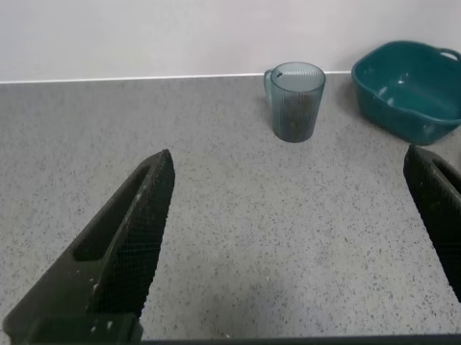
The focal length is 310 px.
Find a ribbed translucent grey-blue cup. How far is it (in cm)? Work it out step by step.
Position in the image: (294, 81)
Edges: (294, 61), (294, 141)
Apparent span = 141 − 61 = 80 px
True span ≈ 13.0 cm
Distance = focal length × true span / apparent span = 310 × 13.0 / 80 = 50.4 cm
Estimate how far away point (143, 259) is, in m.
0.090
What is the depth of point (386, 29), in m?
0.613
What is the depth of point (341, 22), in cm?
60.1
